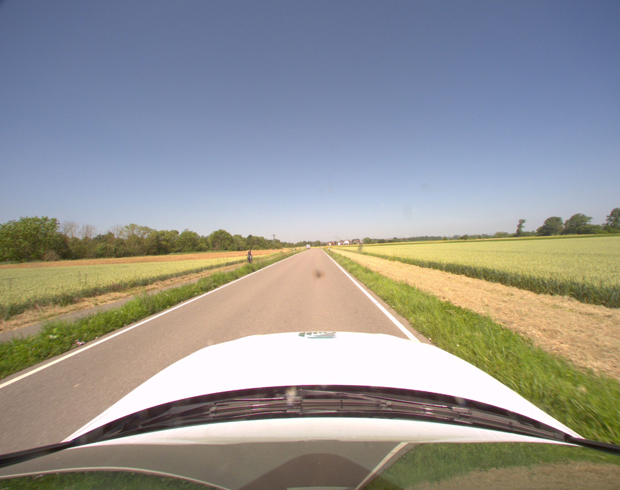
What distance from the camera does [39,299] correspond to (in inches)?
313

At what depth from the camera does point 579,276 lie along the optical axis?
7.84 m

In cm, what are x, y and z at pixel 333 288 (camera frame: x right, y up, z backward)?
(64, -152, -791)

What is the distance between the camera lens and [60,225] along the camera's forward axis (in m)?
76.1

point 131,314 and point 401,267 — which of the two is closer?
point 131,314

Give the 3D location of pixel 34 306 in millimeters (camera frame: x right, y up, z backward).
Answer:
(-9378, -2072, -7776)

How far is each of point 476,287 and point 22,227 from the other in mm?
109560

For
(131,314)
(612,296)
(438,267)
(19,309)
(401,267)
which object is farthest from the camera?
(401,267)

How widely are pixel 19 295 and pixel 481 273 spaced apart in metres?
19.4

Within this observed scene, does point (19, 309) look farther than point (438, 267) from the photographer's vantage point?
No

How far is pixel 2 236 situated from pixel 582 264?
378 ft

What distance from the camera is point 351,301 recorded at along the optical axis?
20.3ft

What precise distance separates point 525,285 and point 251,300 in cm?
1037

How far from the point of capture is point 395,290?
6259mm

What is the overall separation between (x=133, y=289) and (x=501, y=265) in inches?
719

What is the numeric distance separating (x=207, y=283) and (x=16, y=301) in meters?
5.55

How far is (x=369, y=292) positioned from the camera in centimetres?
738

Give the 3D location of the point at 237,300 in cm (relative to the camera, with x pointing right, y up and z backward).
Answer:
(-223, -164, -675)

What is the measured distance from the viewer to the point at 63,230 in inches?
2999

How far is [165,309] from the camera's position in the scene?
629cm

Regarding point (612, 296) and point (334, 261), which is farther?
point (334, 261)

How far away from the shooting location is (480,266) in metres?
11.7

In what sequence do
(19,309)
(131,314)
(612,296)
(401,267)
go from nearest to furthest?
(131,314) < (612,296) < (19,309) < (401,267)
